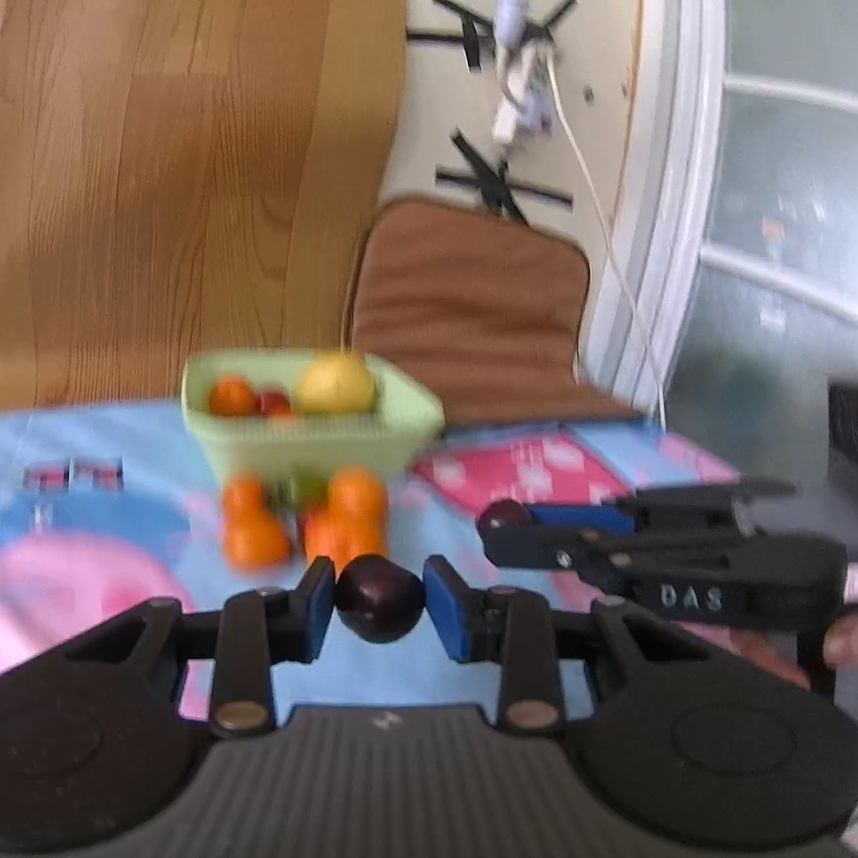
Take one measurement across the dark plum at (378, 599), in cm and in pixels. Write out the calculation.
Physical span ≈ 2.5 cm
Opposite edges: (358, 636), (397, 564)
Span in the image = √((397 − 358)² + (636 − 564)²) = 82 px
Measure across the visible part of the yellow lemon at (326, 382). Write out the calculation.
Physical span ≈ 6.4 cm
Opposite edges: (297, 382), (377, 382)
Span in the image = 377 − 297 = 80 px
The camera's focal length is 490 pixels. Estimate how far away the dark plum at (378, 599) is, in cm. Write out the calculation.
Distance = focal length × physical span ÷ span in the image = 490 × 2.5 ÷ 82 = 14.9 cm
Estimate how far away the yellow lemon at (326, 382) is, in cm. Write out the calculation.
Distance = focal length × physical span ÷ span in the image = 490 × 6.4 ÷ 80 = 39.2 cm
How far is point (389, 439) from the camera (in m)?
0.31
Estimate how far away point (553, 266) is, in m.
0.62
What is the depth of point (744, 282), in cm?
49.5
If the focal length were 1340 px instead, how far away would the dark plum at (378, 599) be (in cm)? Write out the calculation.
Distance = focal length × physical span ÷ span in the image = 1340 × 2.5 ÷ 82 = 40.9 cm
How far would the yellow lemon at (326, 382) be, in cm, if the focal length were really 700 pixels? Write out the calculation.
Distance = focal length × physical span ÷ span in the image = 700 × 6.4 ÷ 80 = 56.0 cm
